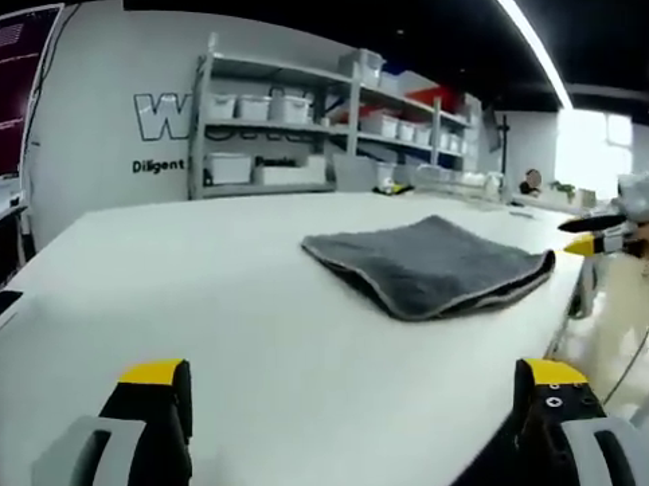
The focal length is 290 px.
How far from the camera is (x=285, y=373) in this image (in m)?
0.191

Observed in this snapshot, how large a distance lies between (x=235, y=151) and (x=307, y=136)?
0.895m

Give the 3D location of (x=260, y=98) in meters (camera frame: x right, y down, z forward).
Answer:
(-0.603, -1.285, 2.282)

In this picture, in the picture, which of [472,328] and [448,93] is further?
[448,93]

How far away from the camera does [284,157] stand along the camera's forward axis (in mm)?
3099

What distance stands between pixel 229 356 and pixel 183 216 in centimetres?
68.1

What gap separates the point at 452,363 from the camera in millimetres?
196

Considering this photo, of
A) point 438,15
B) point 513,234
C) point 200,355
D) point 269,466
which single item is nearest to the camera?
point 269,466

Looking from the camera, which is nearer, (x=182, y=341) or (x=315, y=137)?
(x=182, y=341)

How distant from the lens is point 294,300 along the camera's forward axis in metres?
0.307

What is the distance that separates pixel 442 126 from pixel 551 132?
2860mm

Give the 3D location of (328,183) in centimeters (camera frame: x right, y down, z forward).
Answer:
(3.7, -61.0, 287.4)

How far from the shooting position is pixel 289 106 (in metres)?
2.337

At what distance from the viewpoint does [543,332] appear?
21.7cm

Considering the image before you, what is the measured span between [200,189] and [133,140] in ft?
3.091

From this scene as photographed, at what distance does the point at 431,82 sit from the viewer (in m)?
4.428

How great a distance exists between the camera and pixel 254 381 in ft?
0.590

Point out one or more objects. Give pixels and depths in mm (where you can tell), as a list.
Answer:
- grey folded towel (429, 266)
- white table (184, 308): 273 mm
